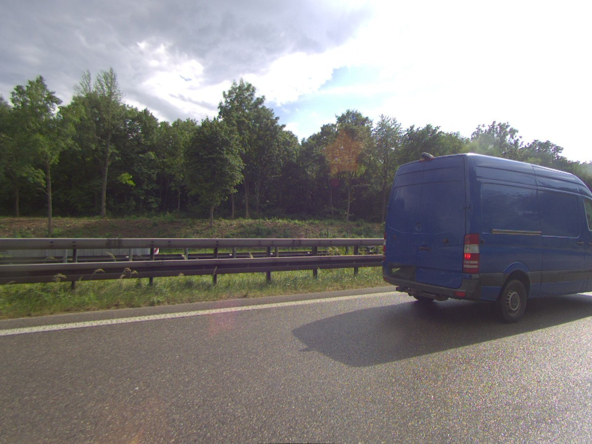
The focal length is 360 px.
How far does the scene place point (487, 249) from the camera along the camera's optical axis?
5.51 meters

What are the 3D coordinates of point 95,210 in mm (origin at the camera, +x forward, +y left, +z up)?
(51224, 27974, 1530)

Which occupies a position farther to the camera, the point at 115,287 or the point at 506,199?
the point at 115,287

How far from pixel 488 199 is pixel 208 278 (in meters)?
5.85

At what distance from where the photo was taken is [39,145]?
33.3m

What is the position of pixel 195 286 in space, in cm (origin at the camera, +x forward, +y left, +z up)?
(764, 211, -130)

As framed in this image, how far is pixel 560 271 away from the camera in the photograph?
6485mm

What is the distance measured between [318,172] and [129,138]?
1340 inches

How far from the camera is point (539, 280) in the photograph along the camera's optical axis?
631 cm

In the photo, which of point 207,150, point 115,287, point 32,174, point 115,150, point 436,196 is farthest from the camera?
point 115,150

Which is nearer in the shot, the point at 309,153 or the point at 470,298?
the point at 470,298

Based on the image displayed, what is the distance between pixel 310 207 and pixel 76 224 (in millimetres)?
39225

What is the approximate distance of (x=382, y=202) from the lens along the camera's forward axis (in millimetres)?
6026

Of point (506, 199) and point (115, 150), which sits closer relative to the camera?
point (506, 199)

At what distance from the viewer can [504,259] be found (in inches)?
226

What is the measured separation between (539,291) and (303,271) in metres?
5.03

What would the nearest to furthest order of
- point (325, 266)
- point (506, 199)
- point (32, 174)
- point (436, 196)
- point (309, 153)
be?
1. point (436, 196)
2. point (506, 199)
3. point (325, 266)
4. point (32, 174)
5. point (309, 153)

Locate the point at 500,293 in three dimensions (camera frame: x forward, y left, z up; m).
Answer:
(5.64, -3.19, -1.08)

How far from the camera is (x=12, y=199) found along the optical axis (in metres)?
52.5

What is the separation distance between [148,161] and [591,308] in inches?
2111

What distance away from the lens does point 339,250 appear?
10586mm

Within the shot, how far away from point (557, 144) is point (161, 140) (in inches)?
2737

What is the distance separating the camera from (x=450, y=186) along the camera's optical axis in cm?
525
